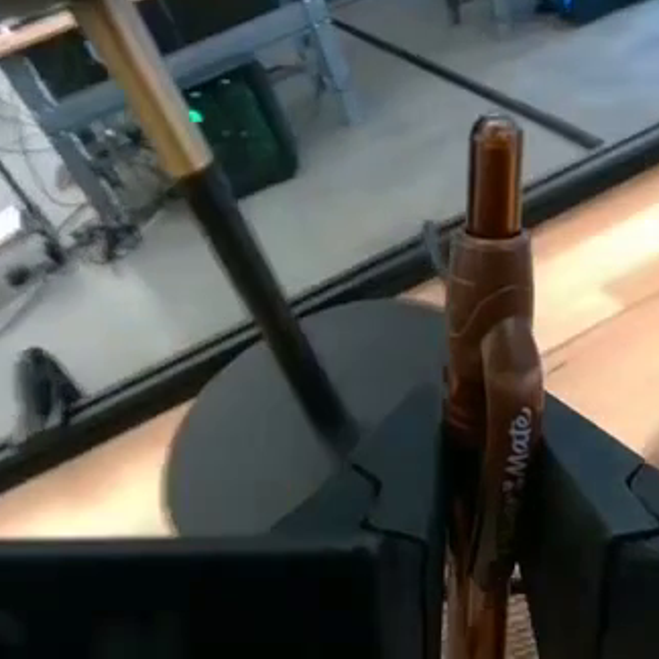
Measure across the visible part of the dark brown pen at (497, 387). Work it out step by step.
True size ~ 1.2 cm
Edge pixels: (448, 387), (542, 387)
Size in pixels = 542 - 448 = 94 px
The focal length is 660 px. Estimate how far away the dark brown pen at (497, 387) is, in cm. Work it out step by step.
Depth = focal length * true size / size in pixels = 660 * 1.2 / 94 = 8.4 cm
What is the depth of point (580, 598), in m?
0.071
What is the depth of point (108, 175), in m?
2.768
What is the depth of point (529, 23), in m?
3.364
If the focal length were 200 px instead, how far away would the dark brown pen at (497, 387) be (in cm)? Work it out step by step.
Depth = focal length * true size / size in pixels = 200 * 1.2 / 94 = 2.6 cm
